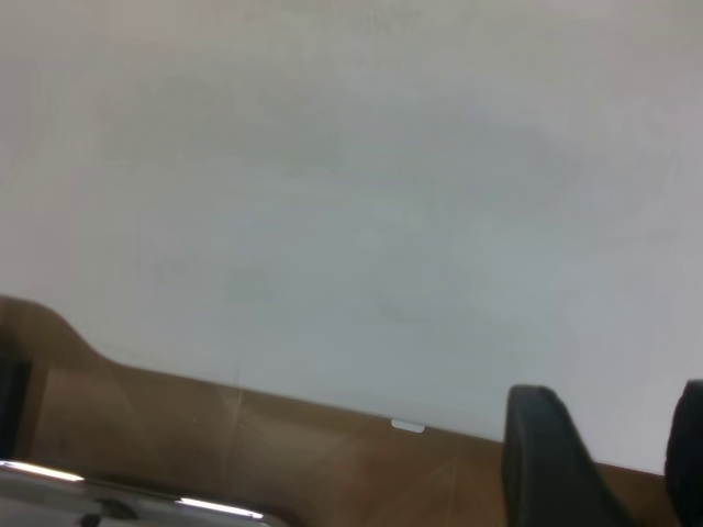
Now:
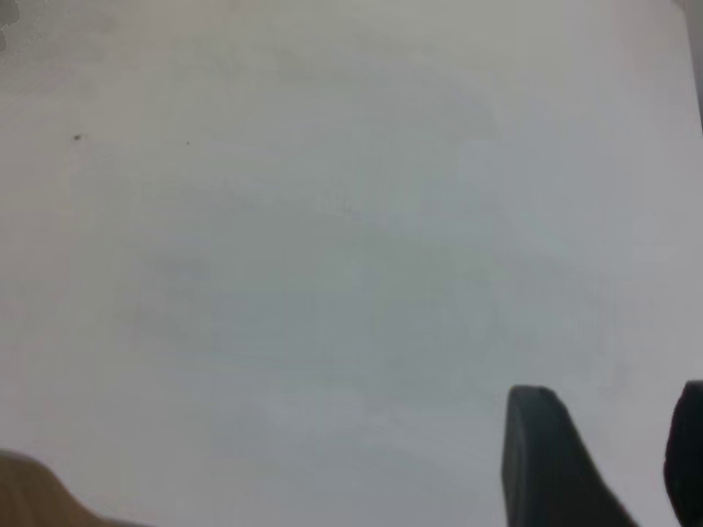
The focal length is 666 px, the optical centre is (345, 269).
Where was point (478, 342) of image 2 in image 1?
[519, 178]
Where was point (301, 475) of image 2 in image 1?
[323, 324]
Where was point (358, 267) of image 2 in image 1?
[386, 90]
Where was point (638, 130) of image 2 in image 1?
out of view
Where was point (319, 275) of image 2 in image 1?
[340, 101]
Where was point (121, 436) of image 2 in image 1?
[134, 283]
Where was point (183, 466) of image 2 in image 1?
[202, 314]
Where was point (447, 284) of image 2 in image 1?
[488, 110]
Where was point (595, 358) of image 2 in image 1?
[652, 195]
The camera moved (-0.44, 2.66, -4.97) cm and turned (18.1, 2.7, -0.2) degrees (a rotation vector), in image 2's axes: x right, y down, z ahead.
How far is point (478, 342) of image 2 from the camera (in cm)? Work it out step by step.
Match in image 1: (519, 178)
Lens distortion: small
Without the rotation = (519, 178) rotated by (-18.1, -2.7, 0.2) degrees = (487, 391)
Parallax in y = 391 − 342 = 49 px
Pixels from centre = 391 − 269 = 122 px
Depth = (focal length × move down − pixels from centre × move ahead) ÷ parallax = (666 × 2.66 − 122 × (-4.97)) ÷ 49 = (1771.56 − (-606.34)) ÷ 49 = 2377.9 ÷ 49 = 48.5 cm
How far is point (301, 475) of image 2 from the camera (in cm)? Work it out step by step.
Match in image 1: (323, 324)
Lens distortion: small
Without the rotation = (323, 324) rotated by (-18.1, -2.7, 0.2) degrees = (288, 550)
Parallax in y = 550 − 475 = 75 px
Pixels from centre = 550 − 269 = 281 px
Depth = (focal length × move down − pixels from centre × move ahead) ÷ parallax = (666 × 2.66 − 281 × (-4.97)) ÷ 75 = (1771.56 − (-1396.57)) ÷ 75 = 3168.13 ÷ 75 = 42.2 cm
